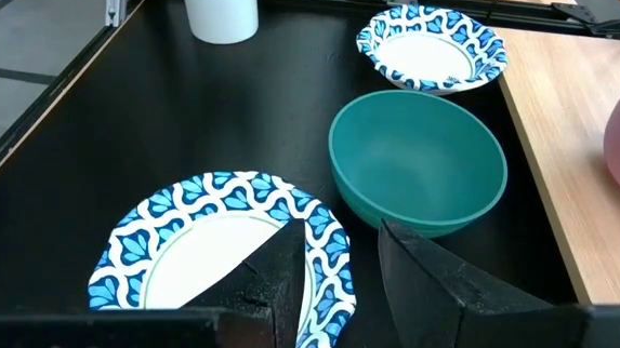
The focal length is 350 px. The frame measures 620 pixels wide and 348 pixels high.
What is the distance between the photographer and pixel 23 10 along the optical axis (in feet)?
7.135

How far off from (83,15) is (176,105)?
229.9cm

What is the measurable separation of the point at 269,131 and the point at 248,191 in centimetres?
11.4

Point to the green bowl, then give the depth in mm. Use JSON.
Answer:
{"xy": [417, 170], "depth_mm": 353}

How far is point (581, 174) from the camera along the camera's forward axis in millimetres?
314

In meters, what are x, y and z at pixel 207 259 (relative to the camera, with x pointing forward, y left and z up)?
(0.284, 0.083, -0.069)

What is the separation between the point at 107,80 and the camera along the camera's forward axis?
0.447 meters

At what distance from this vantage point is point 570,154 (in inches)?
12.99

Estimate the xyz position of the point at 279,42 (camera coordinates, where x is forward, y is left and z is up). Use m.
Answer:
(0.516, 0.044, 0.192)

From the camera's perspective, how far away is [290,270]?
7.3cm

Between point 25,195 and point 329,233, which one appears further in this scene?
point 25,195

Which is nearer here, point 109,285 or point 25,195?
point 109,285

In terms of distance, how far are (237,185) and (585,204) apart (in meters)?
0.300

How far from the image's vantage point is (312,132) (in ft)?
1.316

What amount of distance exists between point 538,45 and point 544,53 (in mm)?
18

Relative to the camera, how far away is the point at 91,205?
12.92 inches

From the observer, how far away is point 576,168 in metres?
0.319

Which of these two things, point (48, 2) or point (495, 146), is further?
point (48, 2)
